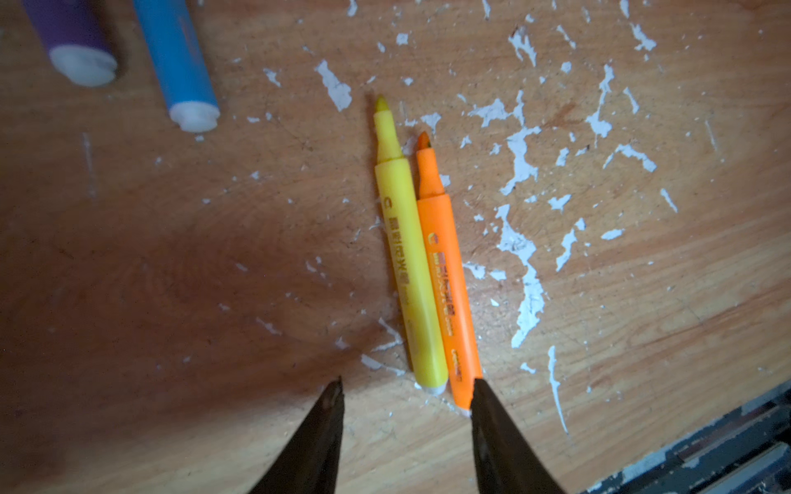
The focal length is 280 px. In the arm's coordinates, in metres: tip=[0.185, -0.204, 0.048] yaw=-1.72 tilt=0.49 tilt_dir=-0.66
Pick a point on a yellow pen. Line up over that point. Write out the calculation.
Yellow pen: at (394, 172)
Going straight down, the gripper lands at: (379, 350)
Error right in the picture ~ 0.004 m
Error up in the picture ~ 0.075 m
Picture right, in the arm's axes = (cos(yaw), sin(yaw)) = (cos(-1.72), sin(-1.72)) = (-0.149, -0.989)
Picture up, in the arm's axes = (-sin(yaw), cos(yaw)) = (0.989, -0.149)
Move = error right * picture right + error up * picture up = 0.004 * (-0.149, -0.989) + 0.075 * (0.989, -0.149) = (0.074, -0.015) m
Target = tip + move = (0.185, -0.204) + (0.074, -0.015) = (0.259, -0.219) m
Distance to move = sqrt(0.074**2 + (-0.015)**2) = 0.076 m
Lined up before the move (within 0.02 m)? 0.076 >= 0.02, so no
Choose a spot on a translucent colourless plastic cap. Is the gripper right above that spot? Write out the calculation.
Translucent colourless plastic cap: at (196, 115)
Going straight down, the gripper lands at: (379, 350)
Error right in the picture ~ -0.067 m
Error up in the picture ~ 0.090 m
Picture right, in the arm's axes = (cos(yaw), sin(yaw)) = (cos(-1.72), sin(-1.72)) = (-0.149, -0.989)
Picture up, in the arm's axes = (-sin(yaw), cos(yaw)) = (0.989, -0.149)
Move = error right * picture right + error up * picture up = -0.067 * (-0.149, -0.989) + 0.090 * (0.989, -0.149) = (0.099, 0.053) m
Target = tip + move = (0.185, -0.204) + (0.099, 0.053) = (0.284, -0.151) m
Distance to move = sqrt(0.099**2 + 0.053**2) = 0.112 m
Lined up (within 0.02 m)? 0.112 >= 0.02, so no
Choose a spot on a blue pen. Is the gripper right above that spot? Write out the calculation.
Blue pen: at (171, 40)
Going straight down, the gripper lands at: (379, 350)
Error right in the picture ~ -0.074 m
Error up in the picture ~ 0.112 m
Picture right, in the arm's axes = (cos(yaw), sin(yaw)) = (cos(-1.72), sin(-1.72)) = (-0.149, -0.989)
Picture up, in the arm's axes = (-sin(yaw), cos(yaw)) = (0.989, -0.149)
Move = error right * picture right + error up * picture up = -0.074 * (-0.149, -0.989) + 0.112 * (0.989, -0.149) = (0.122, 0.056) m
Target = tip + move = (0.185, -0.204) + (0.122, 0.056) = (0.307, -0.148) m
Distance to move = sqrt(0.122**2 + 0.056**2) = 0.134 m
Lined up (within 0.02 m)? 0.134 >= 0.02, so no
